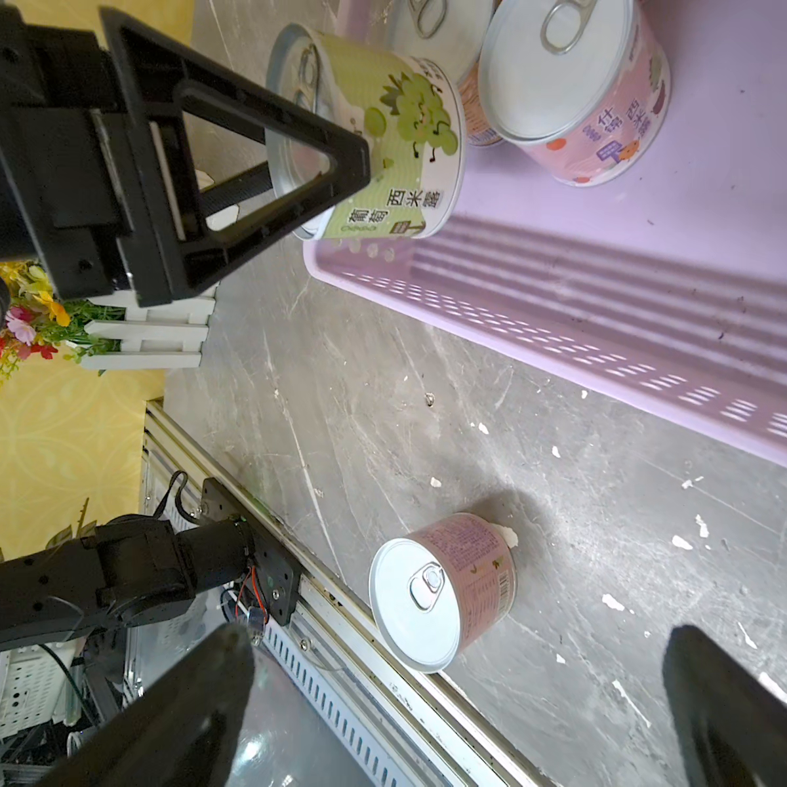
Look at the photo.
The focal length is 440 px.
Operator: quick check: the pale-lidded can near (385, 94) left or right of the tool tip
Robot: left
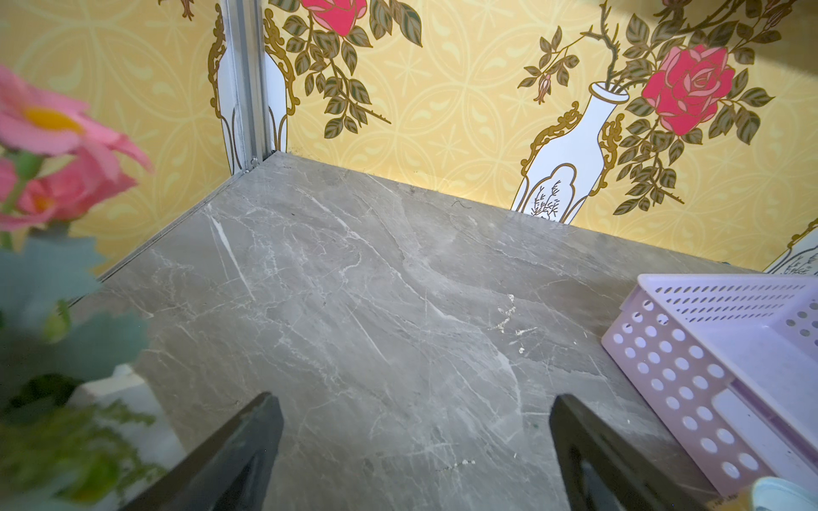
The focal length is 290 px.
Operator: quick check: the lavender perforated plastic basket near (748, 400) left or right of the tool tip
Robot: right
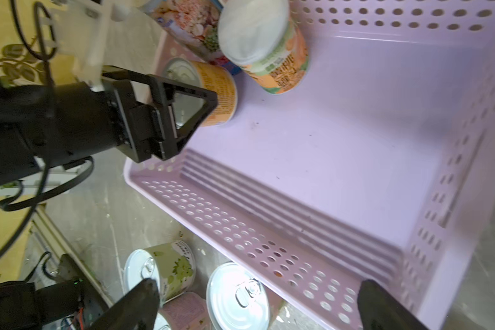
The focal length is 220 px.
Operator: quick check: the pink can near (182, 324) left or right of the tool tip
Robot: left
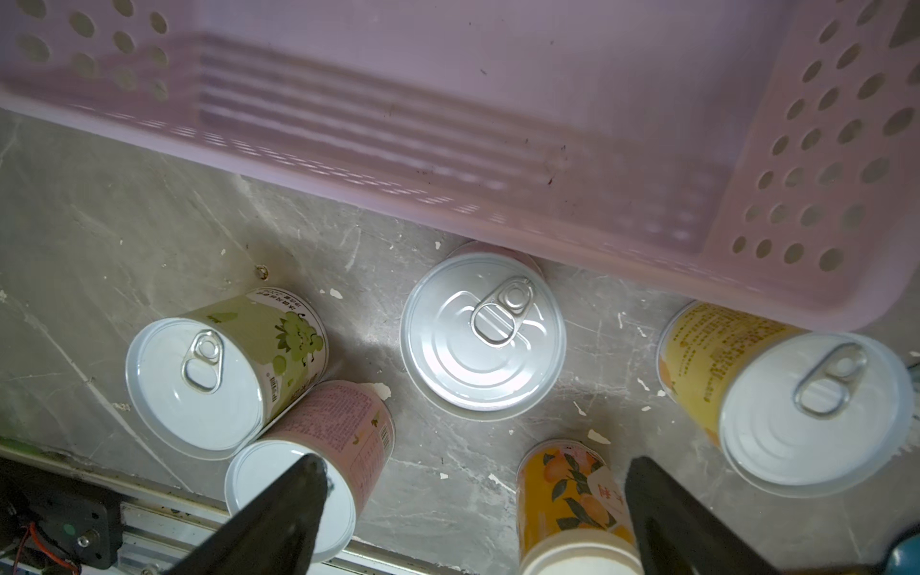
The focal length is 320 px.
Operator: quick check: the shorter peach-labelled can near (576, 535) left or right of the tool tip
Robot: right
